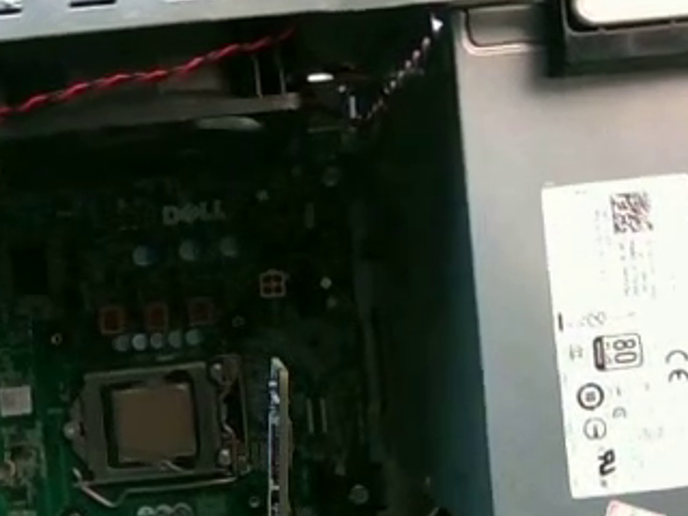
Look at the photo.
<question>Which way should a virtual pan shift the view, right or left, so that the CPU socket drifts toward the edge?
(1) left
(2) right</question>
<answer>2</answer>
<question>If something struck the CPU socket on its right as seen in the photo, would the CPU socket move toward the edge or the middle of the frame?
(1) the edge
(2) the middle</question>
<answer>1</answer>
